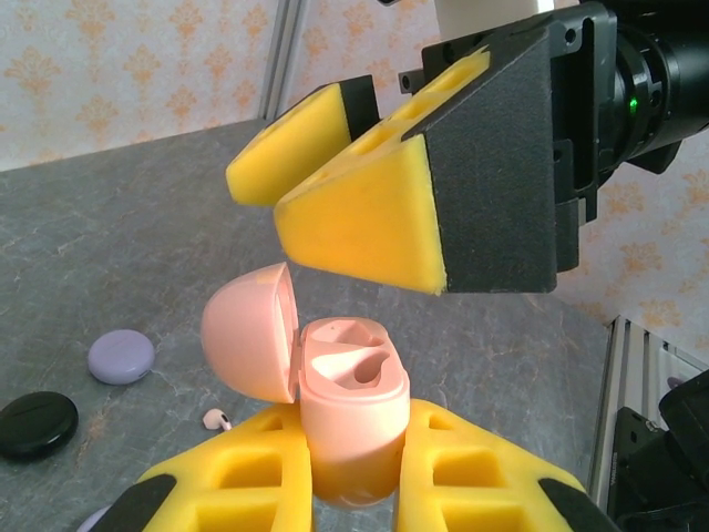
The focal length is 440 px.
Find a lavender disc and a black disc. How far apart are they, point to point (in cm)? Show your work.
Lavender disc: pixel (120, 357), depth ≈ 35.0 cm
Black disc: pixel (37, 425), depth ≈ 29.4 cm
Gap across the image ≈ 4.4 cm
Depth gap = 35.0 − 29.4 = 5.6 cm
Total distance = √(gap across the image² + depth gap²) = √(4.4² + 5.6²) = 7.1 cm
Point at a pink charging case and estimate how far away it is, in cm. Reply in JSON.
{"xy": [349, 405], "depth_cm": 7.0}
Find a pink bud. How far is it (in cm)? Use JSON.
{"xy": [216, 418], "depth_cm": 34.5}
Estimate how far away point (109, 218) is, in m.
0.496
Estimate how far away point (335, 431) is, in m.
0.071
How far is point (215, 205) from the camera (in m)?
0.577
